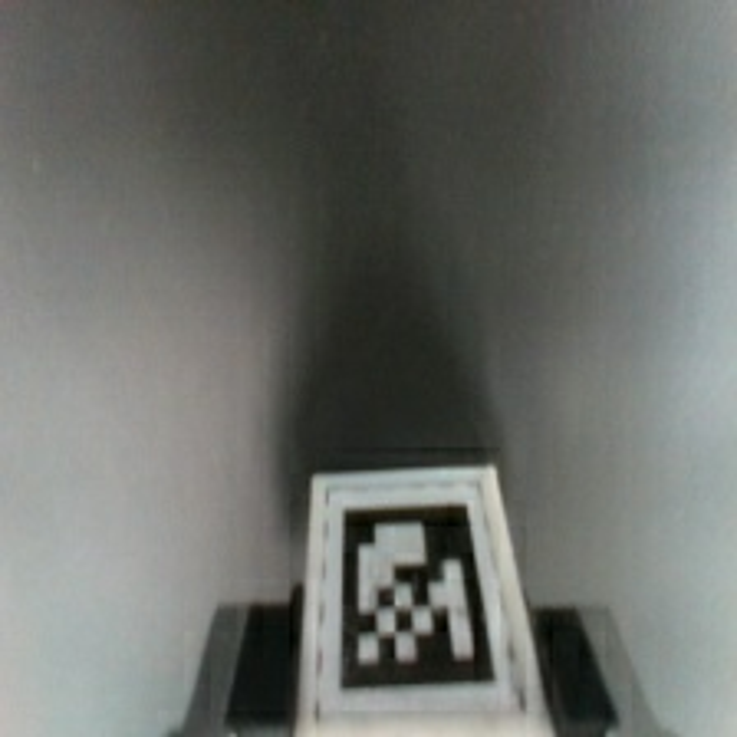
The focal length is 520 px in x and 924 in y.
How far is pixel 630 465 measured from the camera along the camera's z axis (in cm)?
9.0

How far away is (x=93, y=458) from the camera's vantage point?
8.6 centimetres

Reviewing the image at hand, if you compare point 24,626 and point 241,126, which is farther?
point 24,626

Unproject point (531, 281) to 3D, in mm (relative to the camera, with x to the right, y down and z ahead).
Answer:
(24, -7, 80)

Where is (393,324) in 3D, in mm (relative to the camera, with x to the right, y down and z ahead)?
(3, -3, 81)

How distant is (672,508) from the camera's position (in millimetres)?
93

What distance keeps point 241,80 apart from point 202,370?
1.06 inches

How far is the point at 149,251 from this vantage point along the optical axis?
0.076 metres

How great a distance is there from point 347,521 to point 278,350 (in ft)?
0.062

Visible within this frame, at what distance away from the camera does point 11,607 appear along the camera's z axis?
0.311 ft

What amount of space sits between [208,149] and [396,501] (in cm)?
3.9

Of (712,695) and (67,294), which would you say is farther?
(712,695)

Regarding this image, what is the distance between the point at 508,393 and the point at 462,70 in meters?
0.031

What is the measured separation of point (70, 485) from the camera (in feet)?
0.288

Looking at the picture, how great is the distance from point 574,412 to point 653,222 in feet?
0.068

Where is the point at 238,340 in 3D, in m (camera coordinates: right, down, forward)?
(-0.021, -0.002, 0.081)

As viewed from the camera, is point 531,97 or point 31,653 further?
point 31,653

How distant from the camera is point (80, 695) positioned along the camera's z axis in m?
0.102

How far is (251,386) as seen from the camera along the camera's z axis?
8.3 centimetres

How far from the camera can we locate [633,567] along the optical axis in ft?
0.318

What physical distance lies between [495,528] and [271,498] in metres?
0.038
